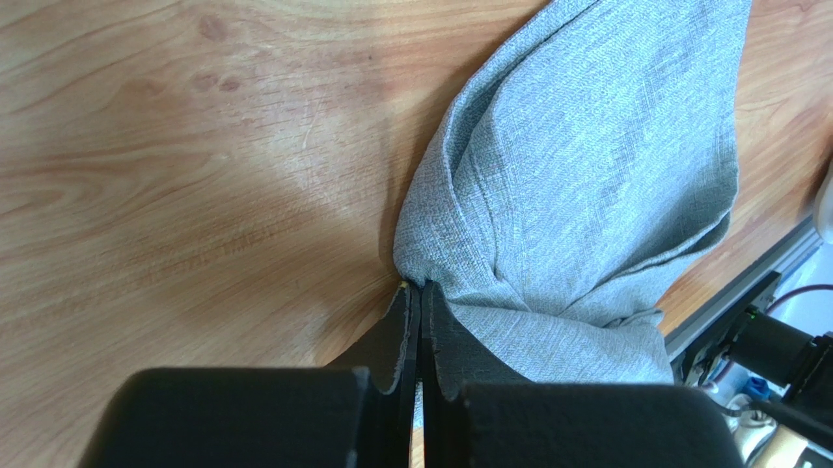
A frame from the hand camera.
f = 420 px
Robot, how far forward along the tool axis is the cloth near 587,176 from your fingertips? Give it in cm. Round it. roughly 6 cm
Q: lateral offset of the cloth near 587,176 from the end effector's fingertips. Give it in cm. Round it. right 7 cm
